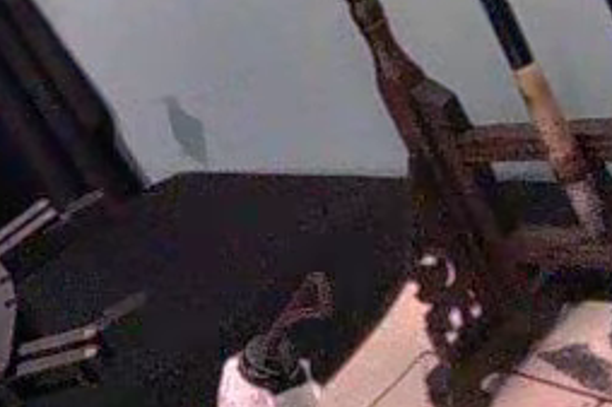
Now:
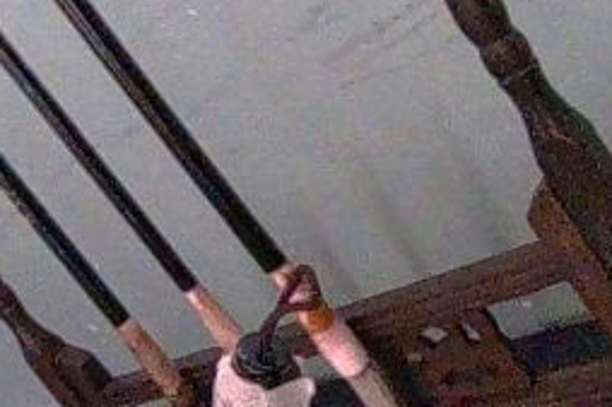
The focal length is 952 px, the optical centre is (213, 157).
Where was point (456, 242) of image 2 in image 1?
out of view
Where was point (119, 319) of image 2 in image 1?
[520, 60]
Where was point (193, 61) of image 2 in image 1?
out of view
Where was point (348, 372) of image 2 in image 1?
out of view
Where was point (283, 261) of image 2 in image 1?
out of view
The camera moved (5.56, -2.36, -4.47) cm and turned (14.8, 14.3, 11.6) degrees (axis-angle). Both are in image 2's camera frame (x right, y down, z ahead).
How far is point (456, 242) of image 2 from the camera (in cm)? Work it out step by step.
Same point in image 1: out of view, so can't triangulate
Depth ≈ 43.3 cm
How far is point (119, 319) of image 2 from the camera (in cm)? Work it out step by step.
Same point in image 1: (520, 60)
Lens distortion: small
With the camera's turn undone = (520, 60) rotated by (-14.8, -14.3, -11.6) degrees = (273, 272)
Disparity in x = 273 - 119 = 154 px
Pixels from centre = 273 - 213 = 60 px
Depth = (focal length · move right - pixels from centre · move ahead) / disparity = (952 · 5.56 - 60 · (-4.47)) / 154 = (5293.12 - (-268.2)) / 154 = 5561.32 / 154 = 36.1 cm
